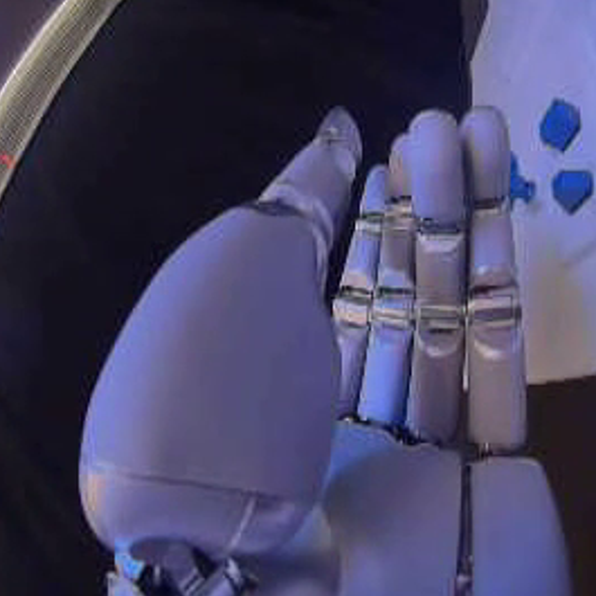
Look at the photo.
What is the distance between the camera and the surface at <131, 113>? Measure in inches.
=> 40.0 inches
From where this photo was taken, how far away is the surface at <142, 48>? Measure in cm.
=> 110.0 centimetres
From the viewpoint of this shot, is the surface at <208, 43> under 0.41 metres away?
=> no
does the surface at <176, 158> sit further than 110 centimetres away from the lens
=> no
